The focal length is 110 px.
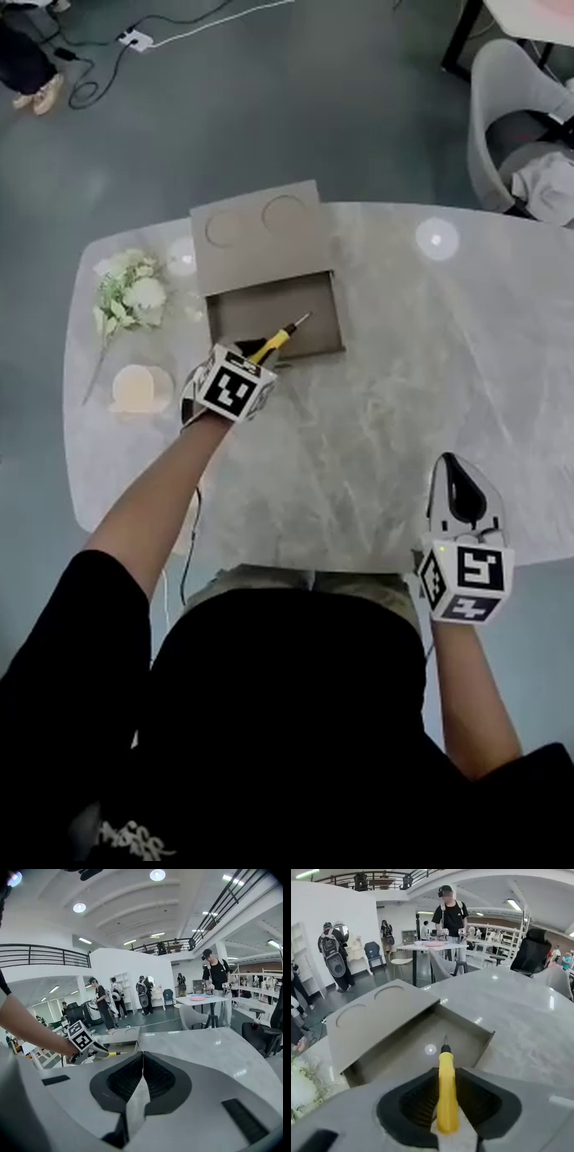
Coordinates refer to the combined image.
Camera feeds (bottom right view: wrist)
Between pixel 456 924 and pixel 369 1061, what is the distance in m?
1.891

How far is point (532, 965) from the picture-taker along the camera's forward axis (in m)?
0.924

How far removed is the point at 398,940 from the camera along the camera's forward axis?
541.1 centimetres

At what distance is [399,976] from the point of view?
2475 millimetres

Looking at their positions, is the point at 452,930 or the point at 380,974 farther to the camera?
the point at 380,974

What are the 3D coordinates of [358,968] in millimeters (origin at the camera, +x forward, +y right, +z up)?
(2767, -2170, 1224)

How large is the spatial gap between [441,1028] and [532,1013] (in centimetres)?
29.7

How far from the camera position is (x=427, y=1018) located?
0.248 meters

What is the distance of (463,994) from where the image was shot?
13.74 inches

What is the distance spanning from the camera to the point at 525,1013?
254 mm

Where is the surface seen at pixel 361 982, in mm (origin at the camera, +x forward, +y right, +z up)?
(2430, -1773, 711)

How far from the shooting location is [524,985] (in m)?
0.395

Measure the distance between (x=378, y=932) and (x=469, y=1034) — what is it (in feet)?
12.160

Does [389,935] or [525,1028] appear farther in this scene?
[389,935]

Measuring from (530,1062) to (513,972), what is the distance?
578mm

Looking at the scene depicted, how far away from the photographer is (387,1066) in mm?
162

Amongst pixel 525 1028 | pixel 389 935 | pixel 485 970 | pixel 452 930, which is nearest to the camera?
pixel 525 1028

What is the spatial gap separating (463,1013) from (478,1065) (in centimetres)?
14.1

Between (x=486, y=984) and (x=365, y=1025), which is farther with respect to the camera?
(x=486, y=984)

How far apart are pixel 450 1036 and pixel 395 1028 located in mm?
105

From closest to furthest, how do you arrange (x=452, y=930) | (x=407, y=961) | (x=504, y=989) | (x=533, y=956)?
(x=504, y=989), (x=533, y=956), (x=452, y=930), (x=407, y=961)

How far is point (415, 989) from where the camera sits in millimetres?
277

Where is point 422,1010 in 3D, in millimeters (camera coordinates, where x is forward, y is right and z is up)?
(215, -20, 0)
